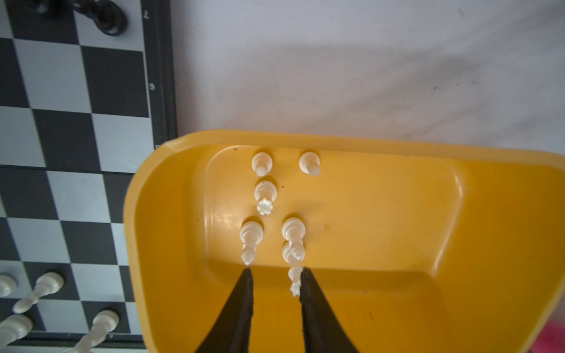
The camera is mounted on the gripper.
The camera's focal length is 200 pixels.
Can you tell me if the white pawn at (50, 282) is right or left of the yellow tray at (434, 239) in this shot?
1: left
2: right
1
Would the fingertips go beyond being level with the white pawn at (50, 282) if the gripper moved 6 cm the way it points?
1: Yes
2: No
1
